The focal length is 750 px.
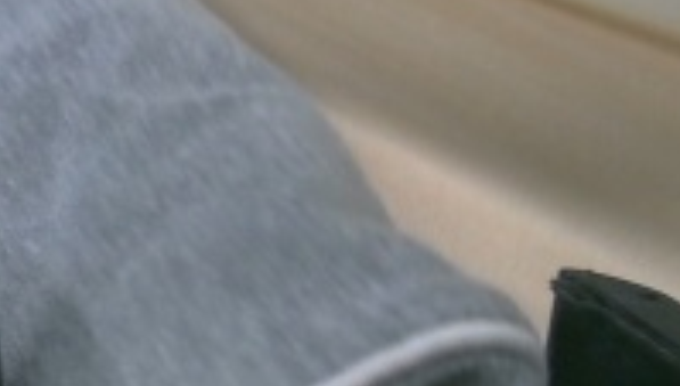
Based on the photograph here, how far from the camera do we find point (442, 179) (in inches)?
5.57

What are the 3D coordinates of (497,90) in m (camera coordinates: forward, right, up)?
(0.152, 0.029, 0.019)

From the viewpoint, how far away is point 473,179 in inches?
5.57

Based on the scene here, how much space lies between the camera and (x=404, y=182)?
0.14 m

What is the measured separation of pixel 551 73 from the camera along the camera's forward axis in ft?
0.51

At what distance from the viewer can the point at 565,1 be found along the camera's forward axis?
0.524ft

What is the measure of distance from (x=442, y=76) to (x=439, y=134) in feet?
0.04

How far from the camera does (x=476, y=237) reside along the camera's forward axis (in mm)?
135

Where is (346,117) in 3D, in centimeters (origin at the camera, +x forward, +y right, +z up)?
(14.9, 0.1, 1.4)

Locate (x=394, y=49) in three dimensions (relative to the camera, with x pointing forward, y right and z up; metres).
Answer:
(0.158, 0.010, 0.029)

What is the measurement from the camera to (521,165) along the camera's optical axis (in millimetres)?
143

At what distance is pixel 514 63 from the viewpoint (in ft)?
0.51

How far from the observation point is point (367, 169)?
0.14m
